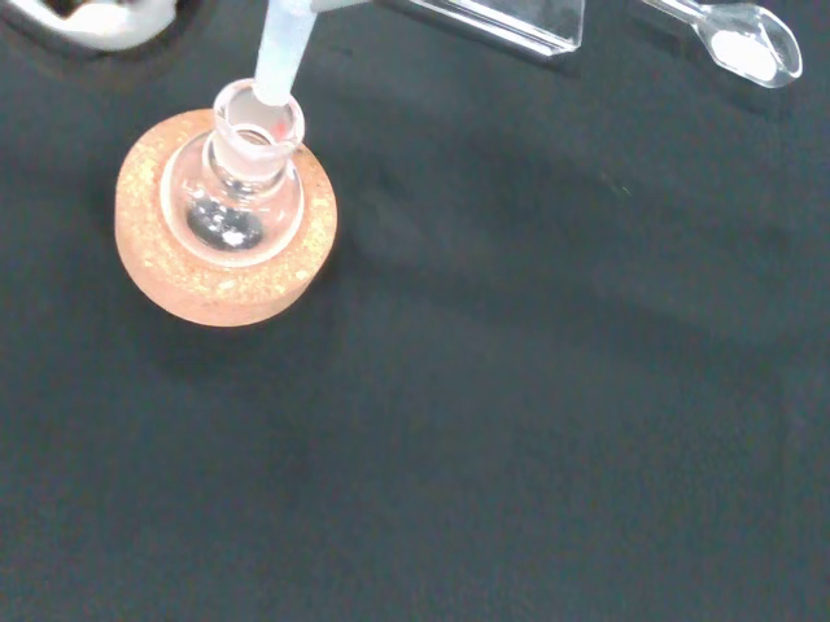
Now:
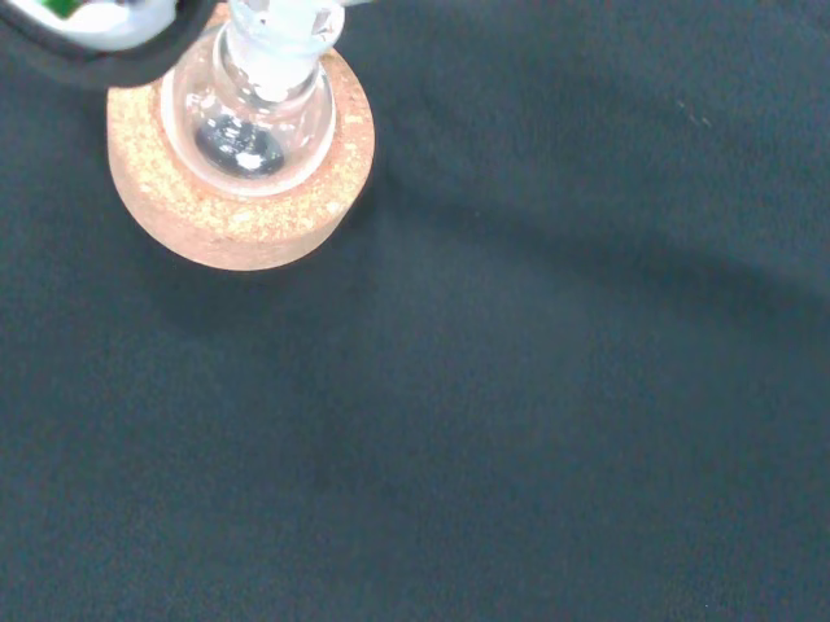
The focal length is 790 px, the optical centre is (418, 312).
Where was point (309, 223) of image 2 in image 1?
[281, 288]
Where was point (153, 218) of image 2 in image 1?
[153, 286]
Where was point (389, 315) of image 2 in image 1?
[350, 362]
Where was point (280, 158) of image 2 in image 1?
[258, 235]
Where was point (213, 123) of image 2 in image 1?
[203, 210]
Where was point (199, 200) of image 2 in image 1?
[190, 272]
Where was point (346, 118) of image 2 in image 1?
[313, 201]
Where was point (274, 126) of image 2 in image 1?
[253, 210]
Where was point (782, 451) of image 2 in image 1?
[690, 474]
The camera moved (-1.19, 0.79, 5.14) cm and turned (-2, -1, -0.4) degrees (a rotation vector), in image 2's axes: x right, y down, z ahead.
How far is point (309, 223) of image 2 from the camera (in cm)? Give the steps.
Match in image 1: (281, 288)
Lens distortion: small
Corrected for the turn = (281, 288) rotated by (2, 1, 0.4) degrees = (295, 260)
Parallax in y = 260 − 223 = 37 px
Pixels from centre = 260 − 312 = -52 px
Depth = (focal length × move down − pixels from centre × move ahead) ÷ parallax = (790 × 0.79 − (-52) × 5.14) ÷ 37 = (624.1 − (-267.28)) ÷ 37 = 891.38 ÷ 37 = 24.1 cm
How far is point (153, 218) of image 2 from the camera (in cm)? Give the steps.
Match in image 1: (153, 286)
Lens distortion: small
Corrected for the turn = (153, 286) rotated by (2, 1, 0.4) degrees = (168, 257)
Parallax in y = 257 − 218 = 39 px
Pixels from centre = 257 − 312 = -55 px
Depth = (focal length × move down − pixels from centre × move ahead) ÷ parallax = (790 × 0.79 − (-55) × 5.14) ÷ 39 = (624.1 − (-282.7)) ÷ 39 = 906.8 ÷ 39 = 23.3 cm
